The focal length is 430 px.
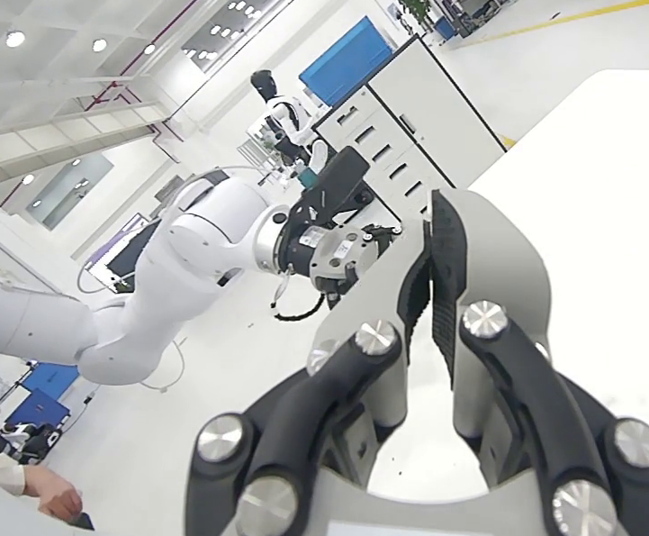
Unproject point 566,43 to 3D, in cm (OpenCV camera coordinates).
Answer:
(194.4, -181.8, 296.8)

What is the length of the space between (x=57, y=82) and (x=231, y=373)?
4.656 metres

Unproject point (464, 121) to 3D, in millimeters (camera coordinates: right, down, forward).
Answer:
(630, -661, 1785)

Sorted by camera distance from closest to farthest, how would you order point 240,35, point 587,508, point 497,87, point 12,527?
point 587,508 → point 12,527 → point 497,87 → point 240,35

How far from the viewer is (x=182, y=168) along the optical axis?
6.397 m

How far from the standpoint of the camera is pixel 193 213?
1.634 feet

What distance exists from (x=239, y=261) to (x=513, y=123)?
9.351 feet

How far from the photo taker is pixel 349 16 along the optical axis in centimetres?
571.8

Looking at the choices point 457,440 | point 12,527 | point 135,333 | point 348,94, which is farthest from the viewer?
point 348,94

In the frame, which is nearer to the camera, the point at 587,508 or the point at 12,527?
the point at 587,508

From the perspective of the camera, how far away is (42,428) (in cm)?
473.3

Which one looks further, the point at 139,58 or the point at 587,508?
the point at 139,58

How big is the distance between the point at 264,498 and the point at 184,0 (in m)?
7.190

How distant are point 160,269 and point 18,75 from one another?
19.865ft

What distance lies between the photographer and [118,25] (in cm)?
561.6

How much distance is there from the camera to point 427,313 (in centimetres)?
52.6

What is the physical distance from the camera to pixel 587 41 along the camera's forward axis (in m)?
2.678

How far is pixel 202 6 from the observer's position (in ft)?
19.426

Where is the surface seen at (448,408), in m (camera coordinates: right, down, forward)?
(0.115, 0.127, 0.392)

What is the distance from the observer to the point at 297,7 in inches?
226.77

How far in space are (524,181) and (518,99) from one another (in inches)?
116.75

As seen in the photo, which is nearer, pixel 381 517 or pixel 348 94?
pixel 381 517

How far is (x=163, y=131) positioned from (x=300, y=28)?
2.443 m
